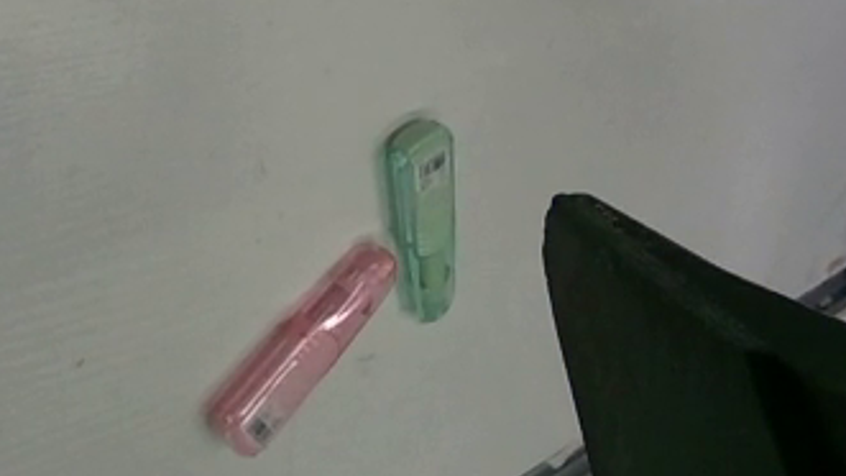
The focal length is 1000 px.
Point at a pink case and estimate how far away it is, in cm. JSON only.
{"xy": [267, 387], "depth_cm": 33.0}
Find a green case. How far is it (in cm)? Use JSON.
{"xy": [420, 170], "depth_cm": 34.3}
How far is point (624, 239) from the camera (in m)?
0.120
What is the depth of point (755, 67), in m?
0.516
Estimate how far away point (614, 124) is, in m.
0.440
